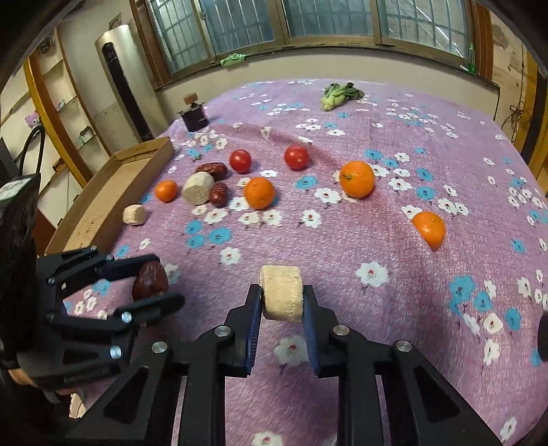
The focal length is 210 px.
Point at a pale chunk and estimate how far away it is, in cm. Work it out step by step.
Position in the image: (281, 294)
Opposite edges: (263, 292), (303, 294)
Size in pixels = √((303 − 263)² + (294 − 292)²) = 40 px
Actual size ≈ 2.0 cm
Depth = focal length × actual size ÷ size in pixels = 210 × 2.0 ÷ 40 = 10.5 cm
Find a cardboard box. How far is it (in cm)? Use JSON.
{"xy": [113, 191], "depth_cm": 32.5}
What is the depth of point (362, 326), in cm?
12.8
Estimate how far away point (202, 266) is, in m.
0.186
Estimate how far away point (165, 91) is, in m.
1.479
